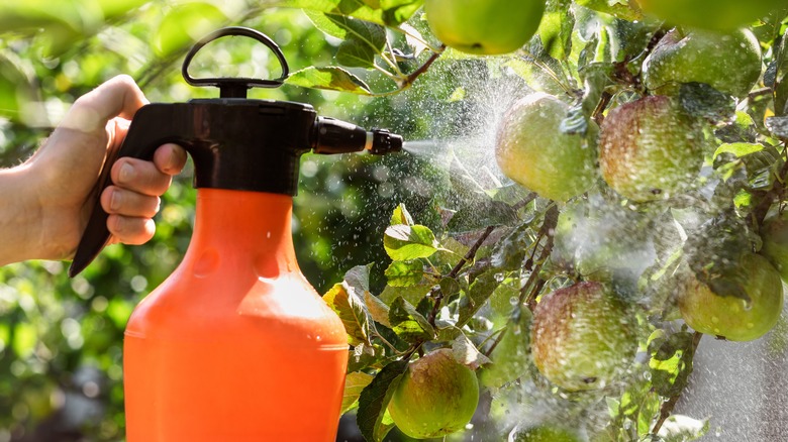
When you look at this photo, can you tell me which of the two, the black nozzle or the fruit on branch seen at x=704, y=62, is positioned farther away from the camera that took it? Answer: The black nozzle.
Which one is physically bigger: the black nozzle, or the trigger handle seen at x=131, y=146? Answer: The trigger handle.
How far away from the viewer does the orange spray bottle seen at x=236, y=275 sit? Answer: 81.8 centimeters.
Can you estimate how long the black spray handle seen at x=232, y=139 is? Answer: 18.3 centimeters.
How wide is the trigger handle seen at x=131, y=146, so I know how far to open the claw? Answer: 2.9 centimeters.
